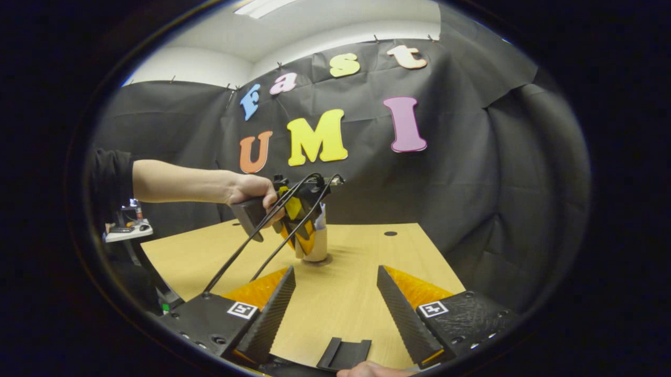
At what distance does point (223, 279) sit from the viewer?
0.938 feet

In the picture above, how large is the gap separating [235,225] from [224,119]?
116.4cm

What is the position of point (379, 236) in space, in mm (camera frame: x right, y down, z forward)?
(160, 197, 582)

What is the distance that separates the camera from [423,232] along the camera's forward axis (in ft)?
1.801

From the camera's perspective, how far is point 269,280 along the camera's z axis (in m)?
0.111

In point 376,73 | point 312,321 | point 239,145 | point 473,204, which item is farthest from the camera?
point 239,145

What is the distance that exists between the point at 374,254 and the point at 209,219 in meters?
1.316

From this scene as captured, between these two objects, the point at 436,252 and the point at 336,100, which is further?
the point at 336,100

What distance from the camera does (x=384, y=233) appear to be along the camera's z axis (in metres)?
0.603

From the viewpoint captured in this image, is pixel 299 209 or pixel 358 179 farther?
pixel 358 179

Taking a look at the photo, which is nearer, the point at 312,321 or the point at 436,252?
the point at 312,321

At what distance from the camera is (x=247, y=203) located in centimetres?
25.1

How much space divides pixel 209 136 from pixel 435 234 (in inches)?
72.76

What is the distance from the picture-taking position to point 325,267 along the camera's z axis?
37.5 centimetres

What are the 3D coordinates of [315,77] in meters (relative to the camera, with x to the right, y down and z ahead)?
(-0.136, -0.824, 0.875)

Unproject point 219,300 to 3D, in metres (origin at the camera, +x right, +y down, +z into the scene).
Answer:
(-0.072, 0.077, 0.061)

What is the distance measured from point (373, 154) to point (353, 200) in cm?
25.9

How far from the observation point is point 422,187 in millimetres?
657

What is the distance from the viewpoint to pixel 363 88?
74.8cm

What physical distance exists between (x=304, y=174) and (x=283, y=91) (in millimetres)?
729

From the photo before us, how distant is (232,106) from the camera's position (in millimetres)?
1233

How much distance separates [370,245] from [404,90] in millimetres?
802

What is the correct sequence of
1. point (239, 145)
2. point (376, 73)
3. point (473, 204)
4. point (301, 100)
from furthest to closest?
point (239, 145), point (301, 100), point (376, 73), point (473, 204)
